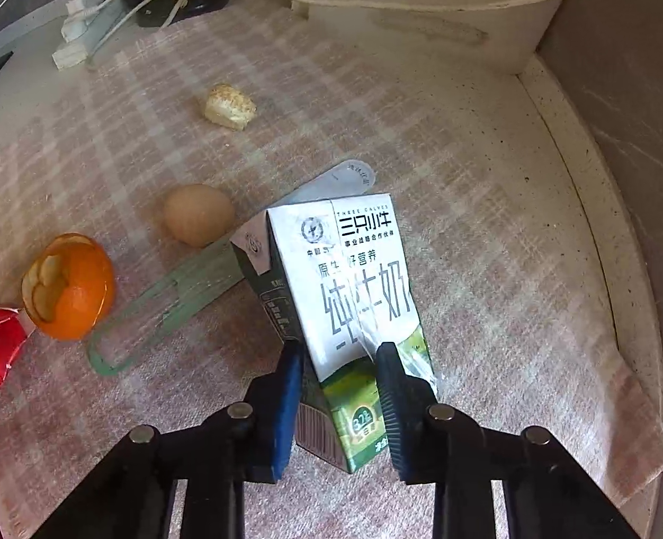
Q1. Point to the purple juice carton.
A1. not visible

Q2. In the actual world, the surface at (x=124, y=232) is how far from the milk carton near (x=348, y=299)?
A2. 16.2 cm

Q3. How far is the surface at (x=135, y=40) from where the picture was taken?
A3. 27.2 cm

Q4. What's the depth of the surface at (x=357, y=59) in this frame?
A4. 25.6 cm

